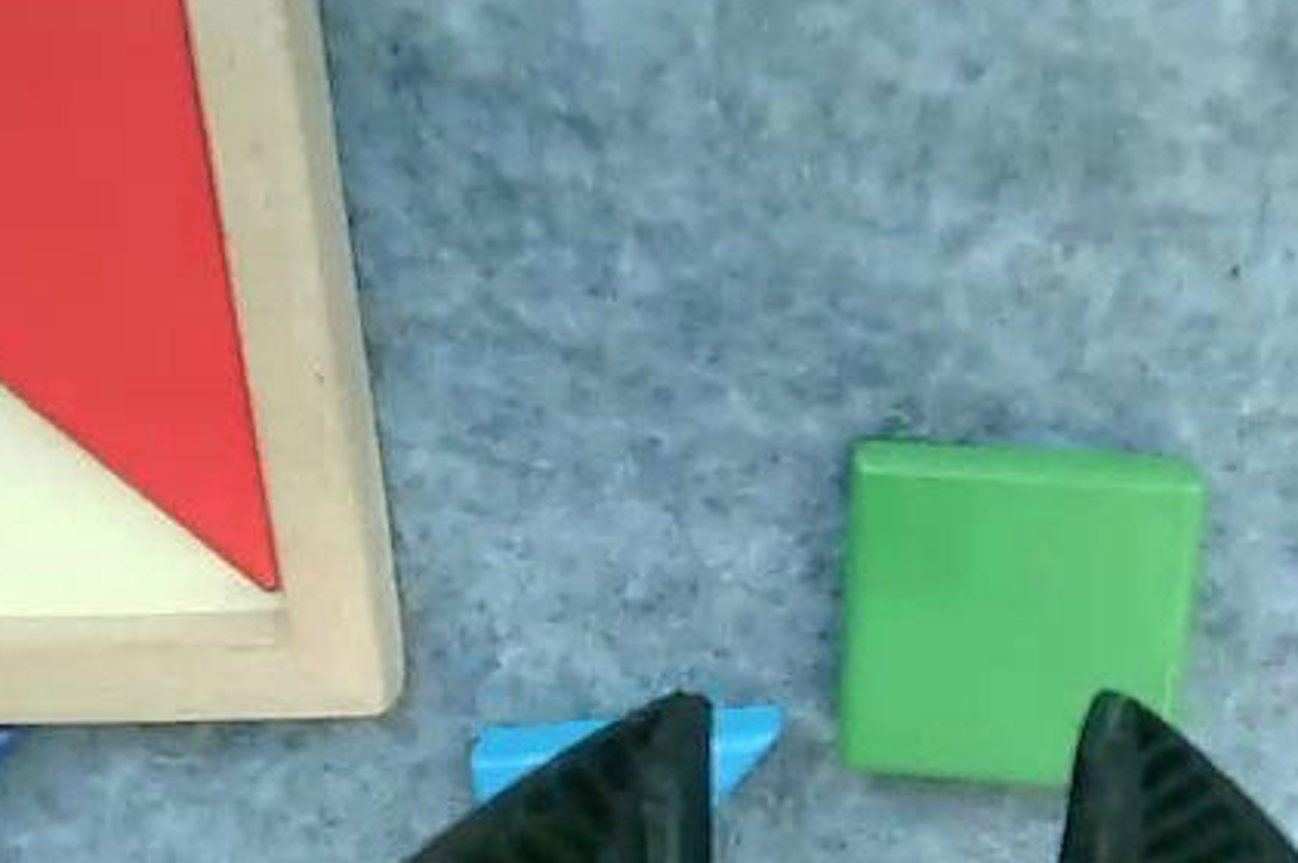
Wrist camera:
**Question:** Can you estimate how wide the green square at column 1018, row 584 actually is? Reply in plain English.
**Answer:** The green square at column 1018, row 584: about 0.035 m.

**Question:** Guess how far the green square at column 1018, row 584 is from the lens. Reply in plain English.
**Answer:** 0.141 m.

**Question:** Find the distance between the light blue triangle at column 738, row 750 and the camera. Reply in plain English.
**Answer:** The light blue triangle at column 738, row 750 sits about 0.156 m away.

